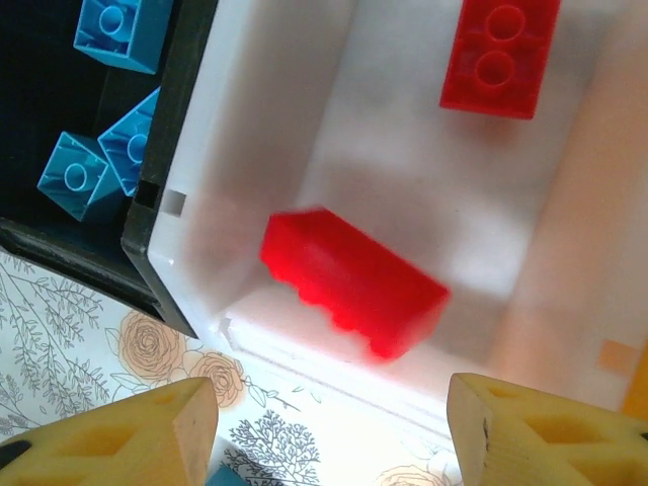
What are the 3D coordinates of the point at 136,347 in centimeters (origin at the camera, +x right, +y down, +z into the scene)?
(-10.0, 5.5, 20.6)

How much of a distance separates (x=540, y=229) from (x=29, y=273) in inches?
10.41

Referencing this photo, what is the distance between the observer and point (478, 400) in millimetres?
76

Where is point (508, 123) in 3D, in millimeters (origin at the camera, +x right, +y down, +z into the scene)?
(73, -48, 157)

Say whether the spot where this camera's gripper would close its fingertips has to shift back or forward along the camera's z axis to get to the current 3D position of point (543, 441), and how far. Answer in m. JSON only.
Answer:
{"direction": "back", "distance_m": 0.032}

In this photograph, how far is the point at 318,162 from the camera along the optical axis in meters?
0.177

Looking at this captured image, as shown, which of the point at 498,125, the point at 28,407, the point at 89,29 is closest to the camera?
the point at 498,125

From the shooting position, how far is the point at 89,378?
21.4cm

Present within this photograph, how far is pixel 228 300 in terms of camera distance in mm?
144

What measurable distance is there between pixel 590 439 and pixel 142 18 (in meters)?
0.213

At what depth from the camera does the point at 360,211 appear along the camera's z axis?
6.78 inches

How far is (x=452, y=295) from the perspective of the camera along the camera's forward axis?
16.4 centimetres

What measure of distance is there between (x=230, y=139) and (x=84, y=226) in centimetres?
11.1

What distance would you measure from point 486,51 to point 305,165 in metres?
0.082

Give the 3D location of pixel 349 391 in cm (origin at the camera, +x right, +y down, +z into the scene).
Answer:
(0.8, 5.3, 14.0)

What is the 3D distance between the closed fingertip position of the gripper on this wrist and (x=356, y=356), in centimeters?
4.2

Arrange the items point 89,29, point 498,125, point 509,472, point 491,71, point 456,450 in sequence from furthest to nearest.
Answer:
point 89,29
point 498,125
point 491,71
point 456,450
point 509,472

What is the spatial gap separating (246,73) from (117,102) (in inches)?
5.01

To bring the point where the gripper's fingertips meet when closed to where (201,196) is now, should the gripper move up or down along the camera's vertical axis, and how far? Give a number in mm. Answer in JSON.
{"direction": "up", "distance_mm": 48}

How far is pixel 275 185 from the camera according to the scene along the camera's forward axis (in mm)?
153

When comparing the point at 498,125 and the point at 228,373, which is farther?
the point at 228,373

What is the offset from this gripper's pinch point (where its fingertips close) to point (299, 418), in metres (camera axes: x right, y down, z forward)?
(-0.014, 0.047, 0.091)

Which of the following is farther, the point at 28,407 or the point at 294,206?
the point at 28,407

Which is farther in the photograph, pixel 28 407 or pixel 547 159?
pixel 28 407

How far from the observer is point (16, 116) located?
17.2cm

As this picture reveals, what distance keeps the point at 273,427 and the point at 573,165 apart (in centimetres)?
17.0

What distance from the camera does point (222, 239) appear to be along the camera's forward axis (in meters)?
0.128
